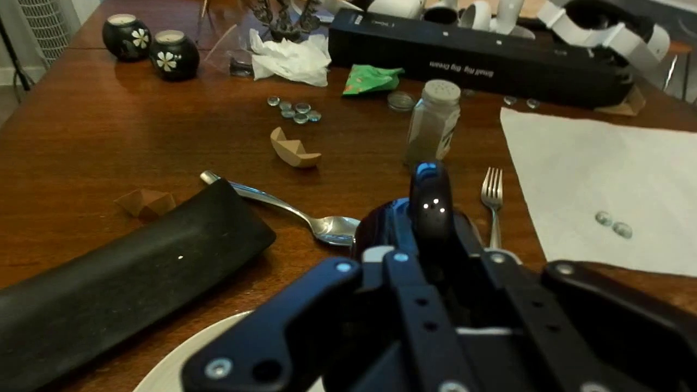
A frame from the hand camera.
[request] Which is nearer to us in this shot, the spoon at (335, 229) or the crumpled tissue at (291, 60)?
[reply] The spoon.
[request] From the folded paper boat at (294, 152), how far is the shaker at (435, 122)?
[reply] 16.5 centimeters.
[request] What distance separates the long black box at (469, 63) from the camera?
[reply] 61.9 centimeters.
